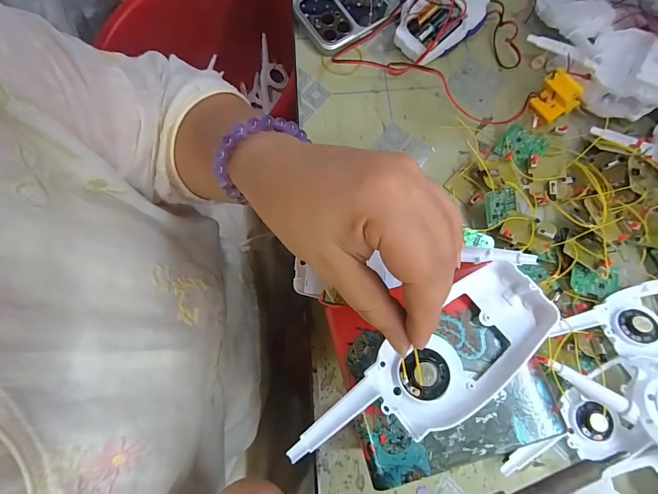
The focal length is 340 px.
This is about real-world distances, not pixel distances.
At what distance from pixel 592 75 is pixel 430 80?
0.156 m

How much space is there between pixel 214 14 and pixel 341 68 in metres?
0.436

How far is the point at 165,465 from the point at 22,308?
5.28 inches

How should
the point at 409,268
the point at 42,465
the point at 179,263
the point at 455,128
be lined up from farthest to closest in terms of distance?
the point at 455,128, the point at 179,263, the point at 42,465, the point at 409,268

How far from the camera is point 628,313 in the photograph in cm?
28.3

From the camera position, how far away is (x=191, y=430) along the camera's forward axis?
0.253 m

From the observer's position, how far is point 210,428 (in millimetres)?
285

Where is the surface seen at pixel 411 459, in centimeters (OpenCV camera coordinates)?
(4.7, 12.0, 19.3)

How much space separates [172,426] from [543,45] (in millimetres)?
474

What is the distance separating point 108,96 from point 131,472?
0.238m

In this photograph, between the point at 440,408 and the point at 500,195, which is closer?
the point at 440,408

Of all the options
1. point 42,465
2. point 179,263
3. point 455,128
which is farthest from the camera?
point 455,128

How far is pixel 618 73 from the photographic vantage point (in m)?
0.343

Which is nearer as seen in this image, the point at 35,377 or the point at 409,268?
the point at 409,268

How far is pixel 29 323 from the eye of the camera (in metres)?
0.173

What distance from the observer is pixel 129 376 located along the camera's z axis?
218 millimetres

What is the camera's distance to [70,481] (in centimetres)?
18.3

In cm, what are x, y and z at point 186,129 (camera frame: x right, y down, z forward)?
(-10.7, -8.9, 25.8)

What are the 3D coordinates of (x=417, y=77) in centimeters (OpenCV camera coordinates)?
(9.9, -19.1, 38.5)

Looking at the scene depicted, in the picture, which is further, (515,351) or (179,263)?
(179,263)

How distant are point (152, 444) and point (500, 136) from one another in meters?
0.402

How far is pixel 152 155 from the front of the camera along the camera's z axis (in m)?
0.262

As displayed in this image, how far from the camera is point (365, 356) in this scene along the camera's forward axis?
0.211 meters
